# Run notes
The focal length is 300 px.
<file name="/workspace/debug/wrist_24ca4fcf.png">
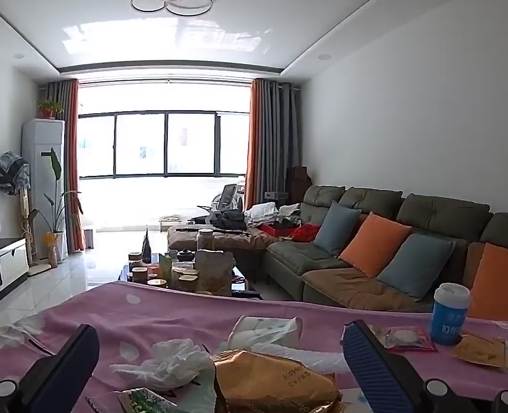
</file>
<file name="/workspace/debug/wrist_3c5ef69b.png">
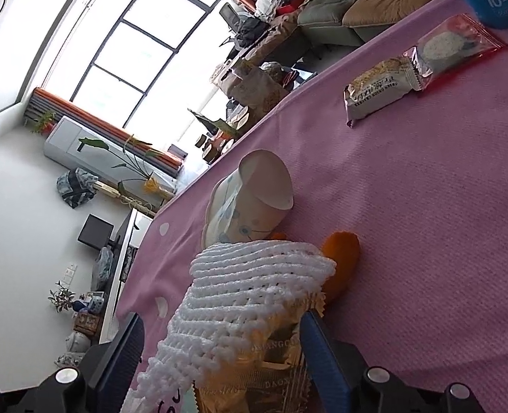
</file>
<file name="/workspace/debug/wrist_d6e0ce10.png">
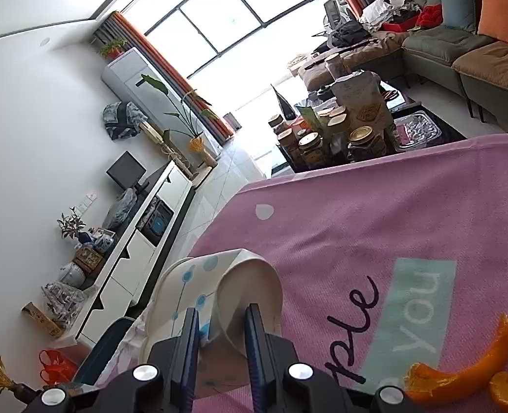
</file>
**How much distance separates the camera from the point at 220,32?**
~14.1ft.

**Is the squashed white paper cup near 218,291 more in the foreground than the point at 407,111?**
Yep.

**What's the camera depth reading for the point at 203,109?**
~11.3ft.

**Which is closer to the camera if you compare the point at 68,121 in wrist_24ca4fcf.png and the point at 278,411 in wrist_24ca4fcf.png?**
The point at 278,411 in wrist_24ca4fcf.png.

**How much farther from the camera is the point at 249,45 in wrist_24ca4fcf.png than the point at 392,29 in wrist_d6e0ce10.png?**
3.0ft.

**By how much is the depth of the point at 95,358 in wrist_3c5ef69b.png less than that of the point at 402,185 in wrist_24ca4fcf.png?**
6.6ft.

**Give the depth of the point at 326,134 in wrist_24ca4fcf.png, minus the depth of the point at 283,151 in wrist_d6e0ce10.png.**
6.9ft.

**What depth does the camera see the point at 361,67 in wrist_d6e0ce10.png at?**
~6.3ft.

